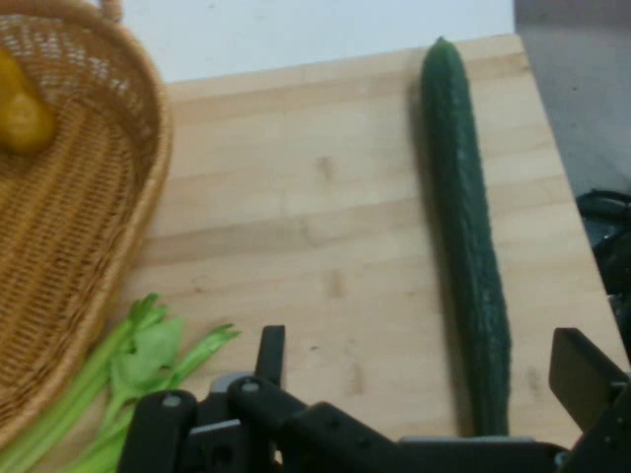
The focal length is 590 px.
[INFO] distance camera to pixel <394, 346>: 435 mm
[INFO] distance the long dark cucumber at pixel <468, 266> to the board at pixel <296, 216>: 137 mm
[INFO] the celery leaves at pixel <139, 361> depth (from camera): 421 mm
